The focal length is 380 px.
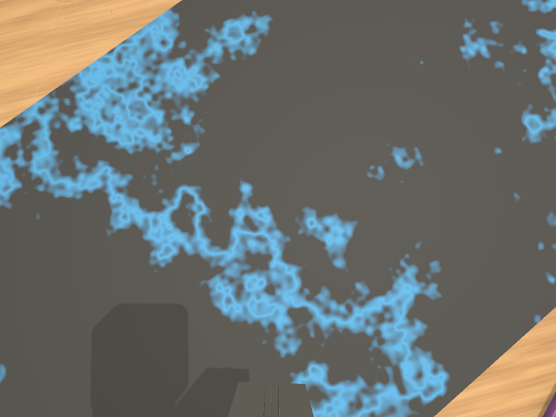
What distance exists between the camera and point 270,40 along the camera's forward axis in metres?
0.175

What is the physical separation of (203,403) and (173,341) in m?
0.027

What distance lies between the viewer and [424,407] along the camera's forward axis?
0.152 m

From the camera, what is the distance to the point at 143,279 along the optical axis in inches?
6.27

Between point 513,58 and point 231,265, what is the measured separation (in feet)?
0.518

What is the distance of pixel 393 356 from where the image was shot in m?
0.155

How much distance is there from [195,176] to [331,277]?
0.072 metres

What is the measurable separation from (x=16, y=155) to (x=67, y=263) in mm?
53

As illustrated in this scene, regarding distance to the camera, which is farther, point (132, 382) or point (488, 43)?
point (488, 43)

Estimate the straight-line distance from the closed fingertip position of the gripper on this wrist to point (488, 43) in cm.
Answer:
17.7

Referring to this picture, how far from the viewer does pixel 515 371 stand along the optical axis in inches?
6.10

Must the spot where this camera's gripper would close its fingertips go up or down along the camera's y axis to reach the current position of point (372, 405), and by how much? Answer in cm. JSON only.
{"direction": "down", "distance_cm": 3.2}

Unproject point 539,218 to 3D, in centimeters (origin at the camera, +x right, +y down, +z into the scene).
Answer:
(11.2, 0.4, 16.4)

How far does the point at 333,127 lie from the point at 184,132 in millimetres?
66

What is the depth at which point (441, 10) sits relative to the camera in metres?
0.178

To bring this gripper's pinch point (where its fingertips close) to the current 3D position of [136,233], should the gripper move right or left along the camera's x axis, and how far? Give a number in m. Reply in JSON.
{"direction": "left", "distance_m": 0.058}

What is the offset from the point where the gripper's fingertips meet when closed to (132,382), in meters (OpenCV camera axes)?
(-0.057, 0.023, 0.059)

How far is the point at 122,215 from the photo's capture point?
0.163 m

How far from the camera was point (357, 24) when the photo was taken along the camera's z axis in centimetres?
17.7

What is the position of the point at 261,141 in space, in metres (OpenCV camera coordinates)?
(-0.007, -0.030, 0.168)

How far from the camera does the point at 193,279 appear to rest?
15.9 centimetres

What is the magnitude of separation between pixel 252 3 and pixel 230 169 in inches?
3.16

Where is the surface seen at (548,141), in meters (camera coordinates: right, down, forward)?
(0.120, -0.030, 0.169)

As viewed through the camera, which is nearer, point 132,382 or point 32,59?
point 132,382
